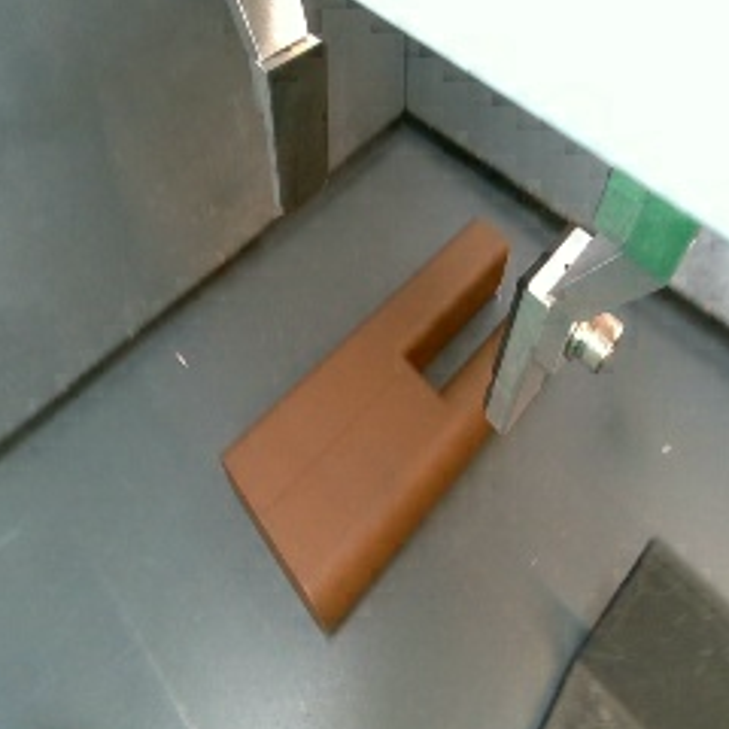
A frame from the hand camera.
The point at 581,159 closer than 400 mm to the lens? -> Yes
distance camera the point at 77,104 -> 20.8 cm or so.
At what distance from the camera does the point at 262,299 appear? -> 24.5 cm, roughly.
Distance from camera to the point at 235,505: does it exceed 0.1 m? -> Yes
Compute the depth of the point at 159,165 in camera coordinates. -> It's 22.8 cm away.
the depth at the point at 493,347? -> 20.3 cm or so.
